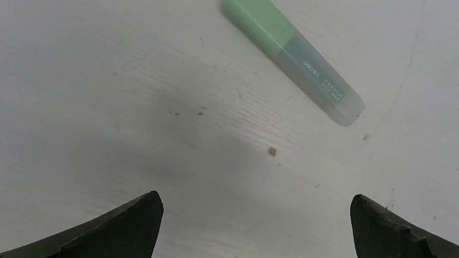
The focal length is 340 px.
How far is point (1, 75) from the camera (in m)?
0.19
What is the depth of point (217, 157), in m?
0.23
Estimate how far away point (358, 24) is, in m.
0.24
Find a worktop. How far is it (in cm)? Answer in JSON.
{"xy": [104, 98], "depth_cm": 20.9}
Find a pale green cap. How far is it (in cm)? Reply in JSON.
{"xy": [252, 9], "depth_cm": 21.1}
